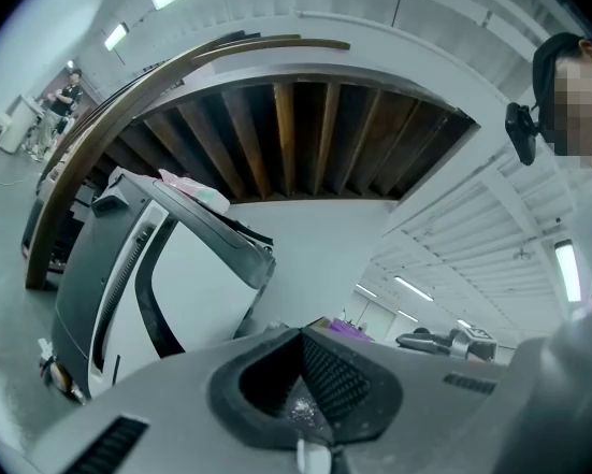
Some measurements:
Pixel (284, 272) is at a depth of 166.2 cm.
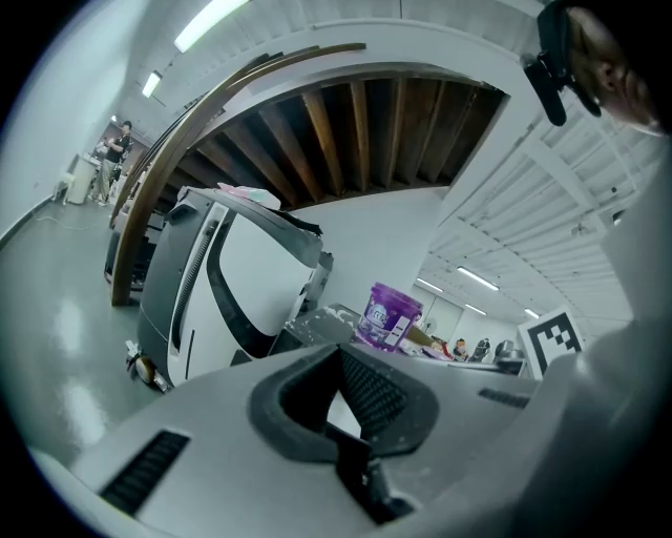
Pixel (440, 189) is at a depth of 160.7 cm.
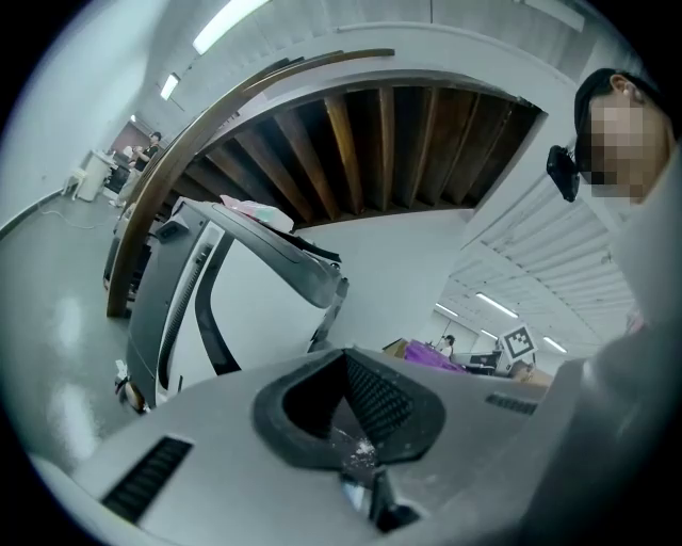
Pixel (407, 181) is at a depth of 121.9 cm.
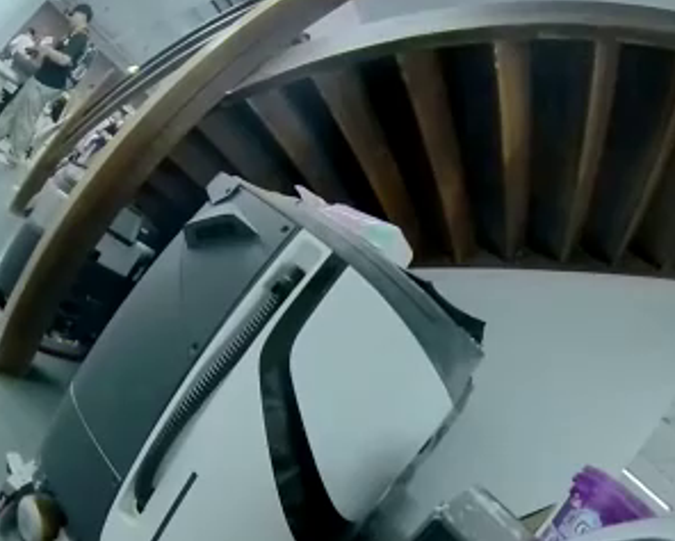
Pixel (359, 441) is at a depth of 47.9 cm.
